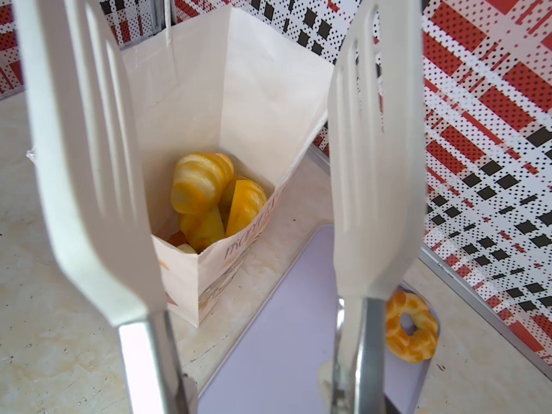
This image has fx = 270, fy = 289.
Prompt: how far left or right do the fingers have to go to be in line with the doughnut at 414,347
Reply in plain English.
Response: 23.1 centimeters to the right or so.

Prompt: How far should I advance the hand so its fingertips are level with the doughnut at 414,347? Reply in plain English.
Response: It's 24.0 centimeters.

